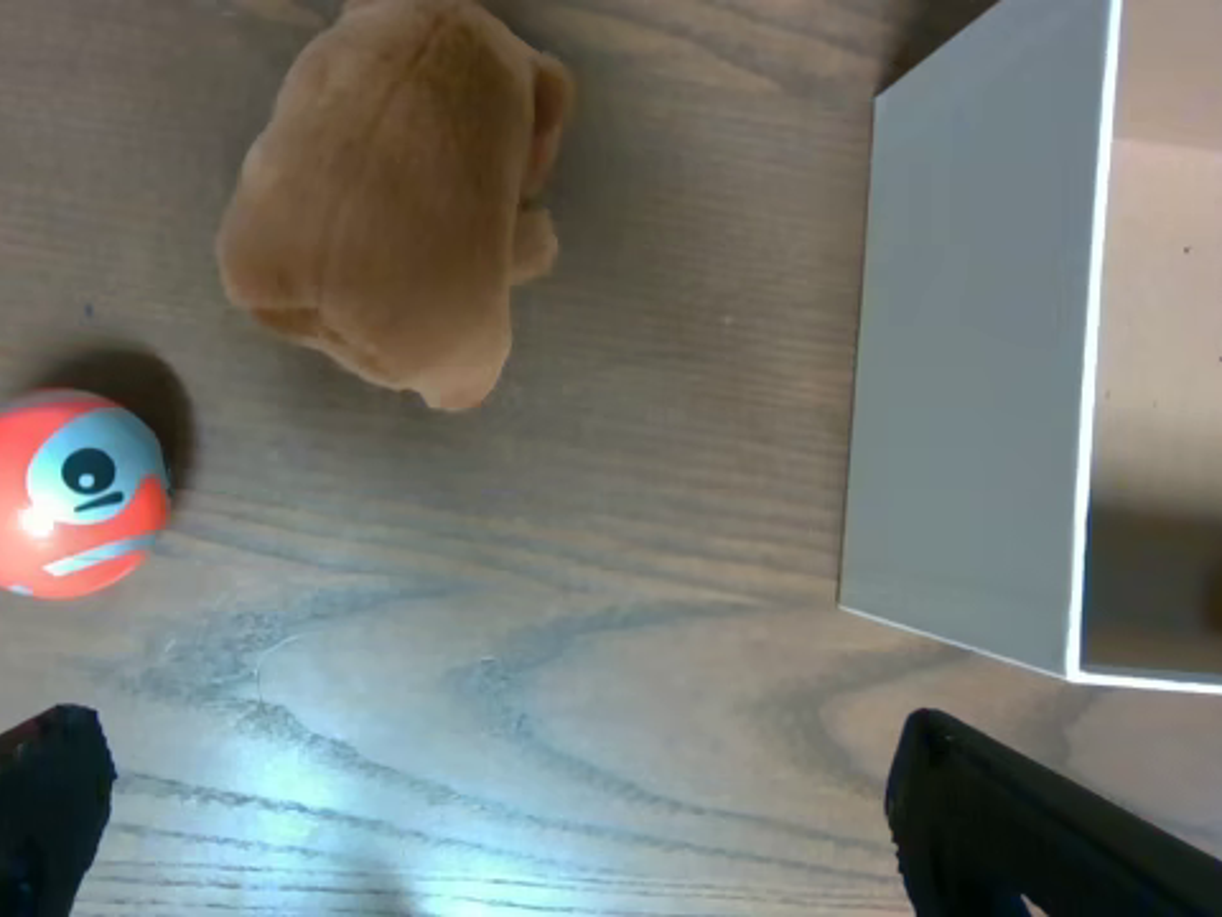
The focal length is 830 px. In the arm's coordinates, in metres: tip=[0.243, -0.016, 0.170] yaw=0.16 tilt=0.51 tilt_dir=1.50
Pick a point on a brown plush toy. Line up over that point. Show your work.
Brown plush toy: at (388, 230)
Where the gripper would land: (417, 578)
Error right in the picture ≈ -0.011 m
Error up in the picture ≈ 0.094 m
Picture right, in the arm's axes = (cos(yaw), sin(yaw)) = (cos(0.16), sin(0.16)) = (0.987, 0.159)
Picture up, in the arm's axes = (-sin(yaw), cos(yaw)) = (-0.159, 0.987)
Move = error right × picture right + error up × picture up = -0.011 × (0.987, 0.159) + 0.094 × (-0.159, 0.987) = (-0.026, 0.091) m
Goal = tip + move = (0.243, -0.016) + (-0.026, 0.091) = (0.217, 0.075) m
Length of the move = √((-0.026)² + 0.091²) = 0.095 m
Lined up already (within 0.02 m)? 0.095 ≥ 0.02, so no
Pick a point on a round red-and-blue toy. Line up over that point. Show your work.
Round red-and-blue toy: at (54, 482)
Where the gripper would land: (417, 578)
Error right in the picture ≈ -0.096 m
Error up in the picture ≈ 0.031 m
Picture right, in the arm's axes = (cos(yaw), sin(yaw)) = (cos(0.16), sin(0.16)) = (0.987, 0.159)
Picture up, in the arm's axes = (-sin(yaw), cos(yaw)) = (-0.159, 0.987)
Move = error right × picture right + error up × picture up = -0.096 × (0.987, 0.159) + 0.031 × (-0.159, 0.987) = (-0.100, 0.015) m
Goal = tip + move = (0.243, -0.016) + (-0.100, 0.015) = (0.143, -0.001) m
Length of the move = √((-0.100)² + 0.015²) = 0.101 m
Lined up already (within 0.02 m)? 0.101 ≥ 0.02, so no
